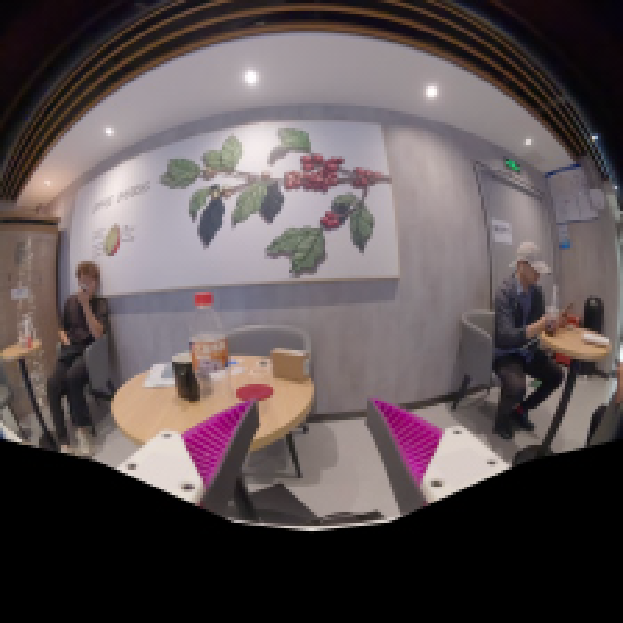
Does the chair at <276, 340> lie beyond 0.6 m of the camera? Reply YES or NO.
YES

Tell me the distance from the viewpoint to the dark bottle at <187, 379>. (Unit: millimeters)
~477 mm

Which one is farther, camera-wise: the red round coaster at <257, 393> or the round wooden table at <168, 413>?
the red round coaster

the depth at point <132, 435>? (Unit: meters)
~0.305 m

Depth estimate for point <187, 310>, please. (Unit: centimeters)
~156.2 cm

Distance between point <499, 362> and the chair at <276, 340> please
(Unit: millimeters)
~1443 mm

